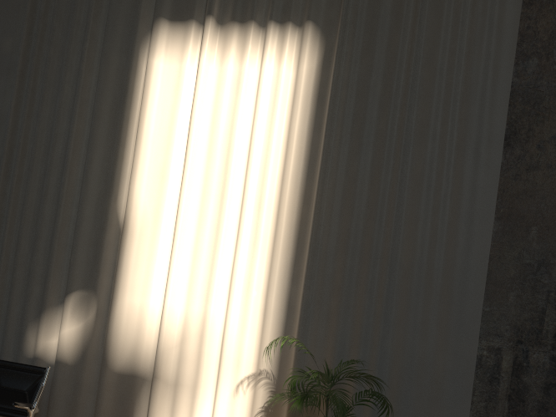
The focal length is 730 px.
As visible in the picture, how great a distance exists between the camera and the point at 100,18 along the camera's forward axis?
808 cm

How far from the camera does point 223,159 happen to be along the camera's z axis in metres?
7.36

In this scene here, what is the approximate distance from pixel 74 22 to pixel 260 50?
2101 millimetres

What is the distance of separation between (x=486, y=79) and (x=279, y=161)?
2022mm

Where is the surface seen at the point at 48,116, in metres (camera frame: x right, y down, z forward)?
(-2.47, -0.97, 8.02)

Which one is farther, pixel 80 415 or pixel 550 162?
pixel 80 415

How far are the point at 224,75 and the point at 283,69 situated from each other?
611 mm

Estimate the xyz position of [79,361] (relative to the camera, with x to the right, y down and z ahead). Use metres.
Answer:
(-2.03, 1.55, 7.34)

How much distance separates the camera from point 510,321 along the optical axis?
21.2 ft

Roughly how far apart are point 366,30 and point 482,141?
5.07 feet

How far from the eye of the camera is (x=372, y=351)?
6.57 meters

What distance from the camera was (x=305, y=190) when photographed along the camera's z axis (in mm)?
7063

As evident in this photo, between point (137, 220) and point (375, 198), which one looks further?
point (137, 220)

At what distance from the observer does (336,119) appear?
7.12 metres

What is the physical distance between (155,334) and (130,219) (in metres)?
1.19

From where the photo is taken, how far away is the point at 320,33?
24.1ft

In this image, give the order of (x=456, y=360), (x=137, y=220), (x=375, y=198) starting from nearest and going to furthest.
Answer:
(x=456, y=360) < (x=375, y=198) < (x=137, y=220)

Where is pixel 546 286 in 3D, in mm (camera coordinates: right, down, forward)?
(2358, 683, 6439)

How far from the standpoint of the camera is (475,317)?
642 cm

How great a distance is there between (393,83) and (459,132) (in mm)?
769

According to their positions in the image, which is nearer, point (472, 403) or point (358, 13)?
point (472, 403)

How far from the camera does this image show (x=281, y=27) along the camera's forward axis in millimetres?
7440

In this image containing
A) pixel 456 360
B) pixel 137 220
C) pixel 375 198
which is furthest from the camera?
pixel 137 220
